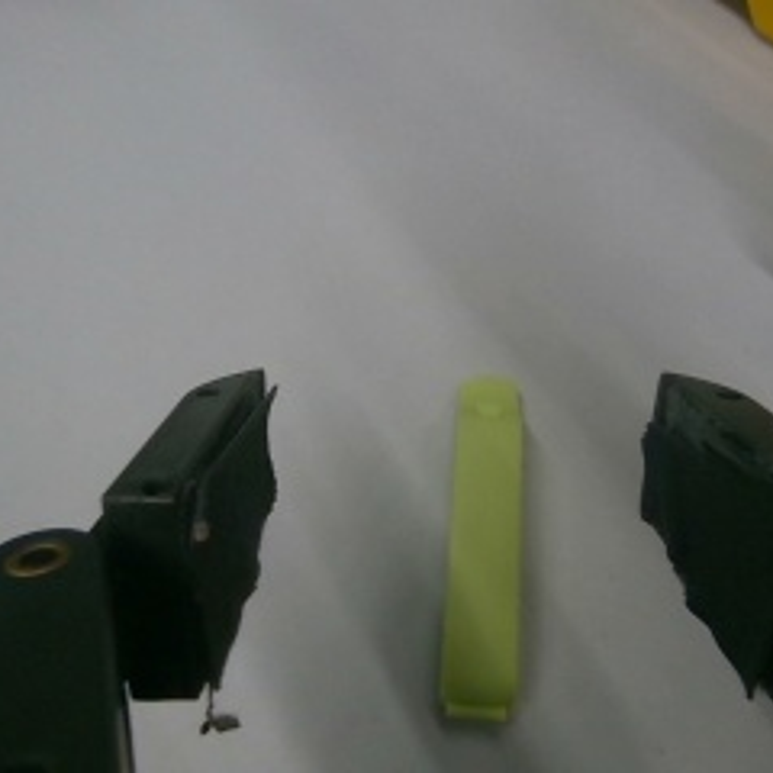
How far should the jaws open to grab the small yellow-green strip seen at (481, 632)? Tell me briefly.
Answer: Width-wise, the small yellow-green strip seen at (481, 632) comes in at 0.012 metres.
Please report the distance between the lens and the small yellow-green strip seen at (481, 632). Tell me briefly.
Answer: The camera sees the small yellow-green strip seen at (481, 632) at a depth of 0.122 metres.
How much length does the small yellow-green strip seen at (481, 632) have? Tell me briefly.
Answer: Lengthwise, the small yellow-green strip seen at (481, 632) comes in at around 0.068 metres.
